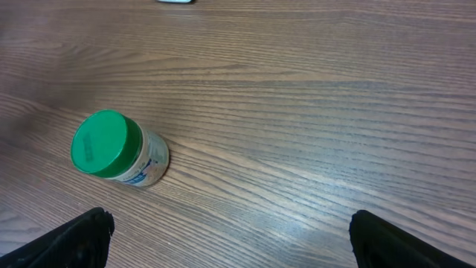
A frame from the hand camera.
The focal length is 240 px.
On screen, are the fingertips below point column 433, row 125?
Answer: yes
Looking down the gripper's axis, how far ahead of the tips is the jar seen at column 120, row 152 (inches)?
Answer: ~4.8 inches
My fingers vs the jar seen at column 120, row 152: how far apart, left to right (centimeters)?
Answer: left 10.7 centimeters
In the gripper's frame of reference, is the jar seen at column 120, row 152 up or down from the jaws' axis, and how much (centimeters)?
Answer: down 3.7 centimeters
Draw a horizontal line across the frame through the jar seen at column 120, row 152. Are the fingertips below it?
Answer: yes
